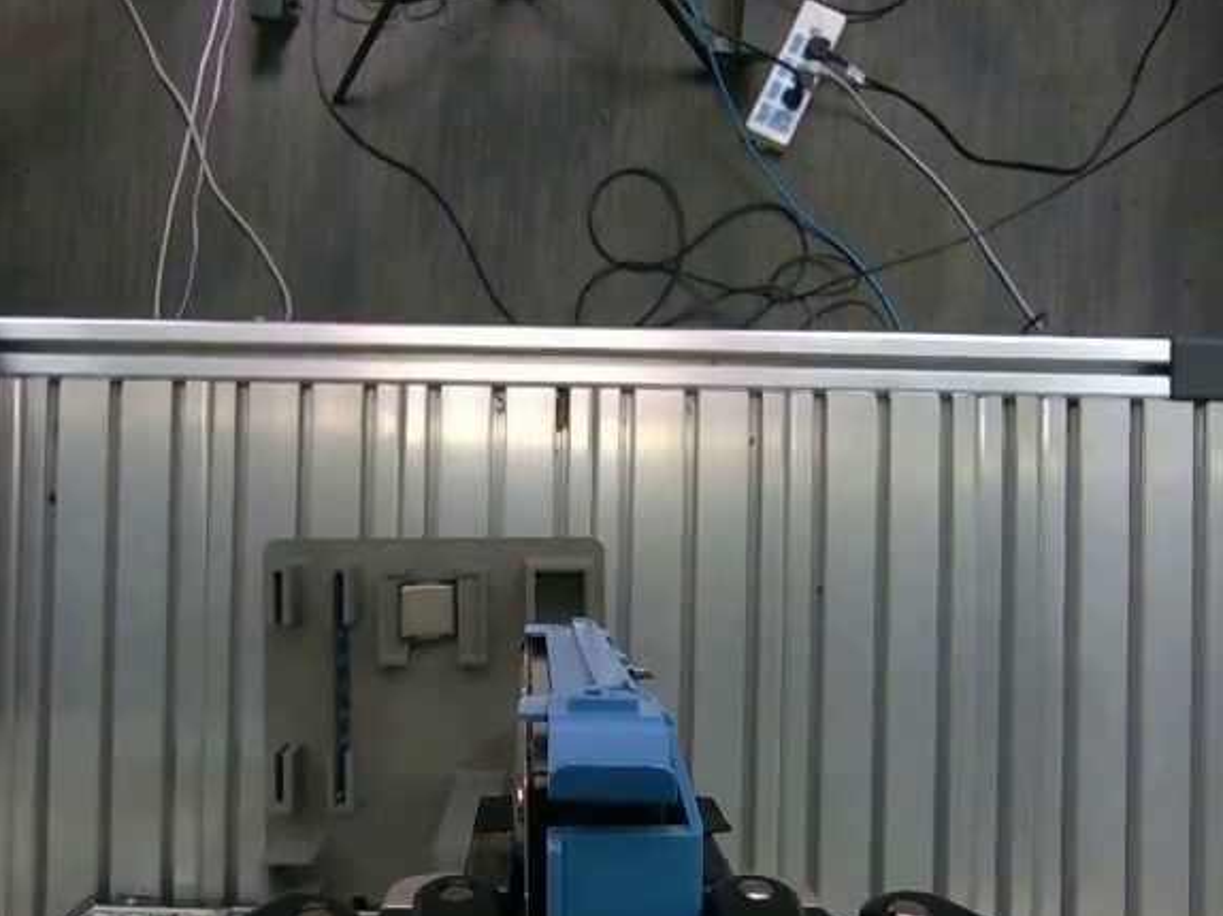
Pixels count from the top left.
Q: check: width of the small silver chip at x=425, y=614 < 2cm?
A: no
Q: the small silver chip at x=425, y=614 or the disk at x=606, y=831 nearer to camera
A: the disk
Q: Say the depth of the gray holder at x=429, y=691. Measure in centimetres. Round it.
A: 51cm
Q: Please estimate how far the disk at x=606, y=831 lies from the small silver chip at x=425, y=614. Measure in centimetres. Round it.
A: 40cm
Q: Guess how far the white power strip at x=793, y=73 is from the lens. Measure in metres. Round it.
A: 1.36m
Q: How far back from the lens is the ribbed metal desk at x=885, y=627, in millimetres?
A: 523mm
